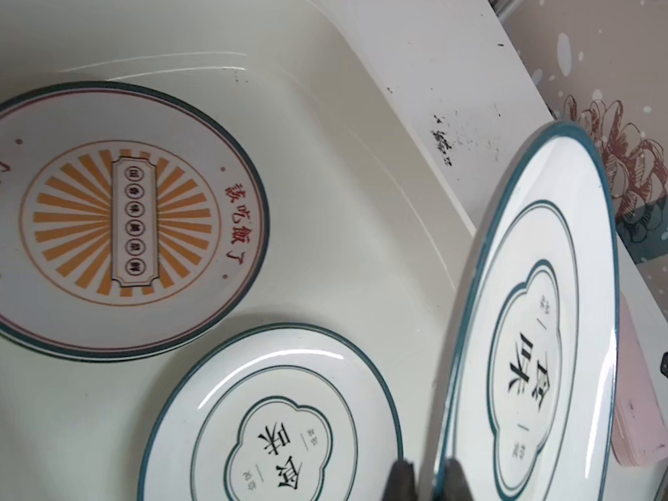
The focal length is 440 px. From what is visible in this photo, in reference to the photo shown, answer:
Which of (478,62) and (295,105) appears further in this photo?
(478,62)

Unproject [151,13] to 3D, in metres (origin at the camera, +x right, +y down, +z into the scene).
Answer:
(-0.129, -0.163, 0.350)

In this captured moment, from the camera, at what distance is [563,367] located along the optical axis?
173 millimetres

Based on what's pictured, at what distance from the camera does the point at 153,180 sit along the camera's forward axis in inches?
13.81

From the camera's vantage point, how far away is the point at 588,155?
16.4 cm

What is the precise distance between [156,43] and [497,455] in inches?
14.38

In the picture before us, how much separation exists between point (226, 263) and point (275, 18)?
20.2 cm

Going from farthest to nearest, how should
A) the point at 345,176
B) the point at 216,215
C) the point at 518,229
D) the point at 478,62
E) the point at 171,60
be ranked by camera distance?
the point at 478,62 > the point at 345,176 > the point at 171,60 > the point at 216,215 > the point at 518,229

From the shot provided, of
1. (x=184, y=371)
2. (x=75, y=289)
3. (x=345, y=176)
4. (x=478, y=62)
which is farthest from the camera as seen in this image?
(x=478, y=62)

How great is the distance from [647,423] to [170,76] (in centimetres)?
62.2

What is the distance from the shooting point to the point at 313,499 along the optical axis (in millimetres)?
338

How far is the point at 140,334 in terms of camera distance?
0.310 metres

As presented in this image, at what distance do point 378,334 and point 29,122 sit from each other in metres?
0.288

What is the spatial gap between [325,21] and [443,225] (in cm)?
19.7

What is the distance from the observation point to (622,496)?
0.474m

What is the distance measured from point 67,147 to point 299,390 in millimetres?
224

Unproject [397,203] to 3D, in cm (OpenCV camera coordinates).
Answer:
(6.3, -4.3, 41.9)

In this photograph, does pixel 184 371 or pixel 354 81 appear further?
pixel 354 81

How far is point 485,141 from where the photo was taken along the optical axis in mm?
575

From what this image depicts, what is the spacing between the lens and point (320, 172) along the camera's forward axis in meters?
0.437

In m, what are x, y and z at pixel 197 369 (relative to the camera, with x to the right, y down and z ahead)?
(-0.087, 0.073, 0.326)

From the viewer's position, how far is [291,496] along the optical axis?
0.334 meters

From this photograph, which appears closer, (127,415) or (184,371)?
(127,415)
